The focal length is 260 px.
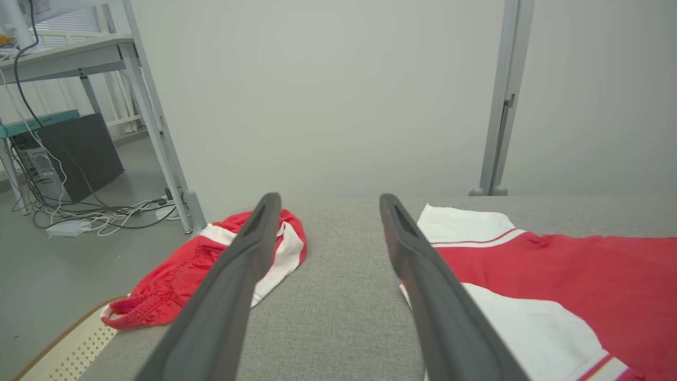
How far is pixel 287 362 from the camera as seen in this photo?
232 millimetres

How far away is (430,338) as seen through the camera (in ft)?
0.198

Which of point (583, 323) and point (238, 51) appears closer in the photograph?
point (583, 323)

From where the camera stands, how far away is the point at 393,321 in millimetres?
254

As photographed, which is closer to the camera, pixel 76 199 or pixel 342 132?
pixel 342 132

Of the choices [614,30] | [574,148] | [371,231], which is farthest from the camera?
[574,148]

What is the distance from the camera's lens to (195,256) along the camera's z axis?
0.364 meters

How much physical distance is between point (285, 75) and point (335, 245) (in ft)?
1.745

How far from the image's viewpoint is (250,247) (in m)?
0.076

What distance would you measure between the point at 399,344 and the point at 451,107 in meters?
0.614

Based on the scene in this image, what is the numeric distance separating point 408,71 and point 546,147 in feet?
1.418

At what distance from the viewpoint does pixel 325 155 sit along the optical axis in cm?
79.3

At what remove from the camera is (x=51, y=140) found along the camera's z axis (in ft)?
4.334

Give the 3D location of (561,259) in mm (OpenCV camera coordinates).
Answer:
(256, 87, 287)

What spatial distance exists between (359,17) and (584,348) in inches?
27.68

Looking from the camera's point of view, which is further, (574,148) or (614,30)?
(574,148)

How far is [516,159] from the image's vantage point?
2.356 ft

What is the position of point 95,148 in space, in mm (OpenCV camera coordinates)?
(-1558, -223, 1600)

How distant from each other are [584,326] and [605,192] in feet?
2.467

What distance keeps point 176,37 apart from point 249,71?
229mm

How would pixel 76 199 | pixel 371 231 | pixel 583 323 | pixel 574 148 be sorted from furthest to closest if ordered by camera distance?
pixel 76 199 > pixel 574 148 > pixel 371 231 > pixel 583 323

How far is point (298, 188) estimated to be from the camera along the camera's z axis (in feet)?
2.816

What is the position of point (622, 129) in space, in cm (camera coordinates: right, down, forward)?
(74.1, -14.1, 63.5)
